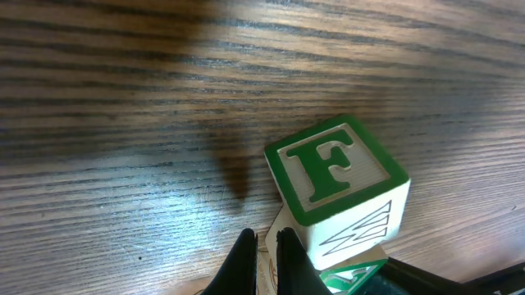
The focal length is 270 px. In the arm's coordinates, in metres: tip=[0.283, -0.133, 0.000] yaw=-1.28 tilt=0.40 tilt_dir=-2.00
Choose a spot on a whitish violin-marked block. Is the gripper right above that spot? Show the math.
Whitish violin-marked block: pixel (343, 183)
Going straight down, the gripper lands at: (252, 215)
Gap right in the picture ≈ 0.020 m
Gap up in the picture ≈ 0.035 m
Picture right, in the arm's axes = (cos(yaw), sin(yaw)) = (cos(-1.28), sin(-1.28)) = (0.287, -0.958)
Picture up, in the arm's axes = (-sin(yaw), cos(yaw)) = (0.958, 0.287)
Move = gap right × picture right + gap up × picture up = 0.020 × (0.287, -0.958) + 0.035 × (0.958, 0.287) = (0.039, -0.009) m
Target = tip + move = (0.283, -0.133) + (0.039, -0.009) = (0.322, -0.142) m
Distance to move = √(0.039² + (-0.009)²) = 0.040 m
Lined up (within 0.02 m)? 0.040 ≥ 0.02, so no
